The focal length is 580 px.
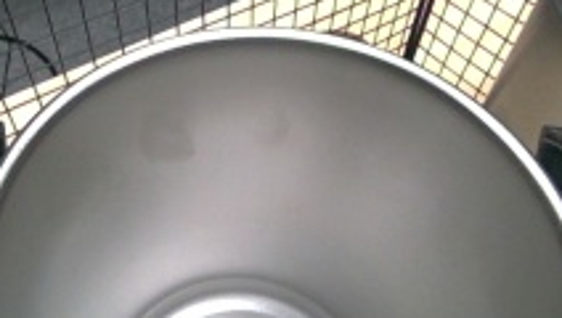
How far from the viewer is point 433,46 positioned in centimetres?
40.0

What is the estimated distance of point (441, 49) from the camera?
1.319 ft

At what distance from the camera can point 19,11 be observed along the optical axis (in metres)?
1.333

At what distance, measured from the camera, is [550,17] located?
15.7 cm

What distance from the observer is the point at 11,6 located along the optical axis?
1340 millimetres

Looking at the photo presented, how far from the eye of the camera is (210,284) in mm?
117

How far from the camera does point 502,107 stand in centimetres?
18.3
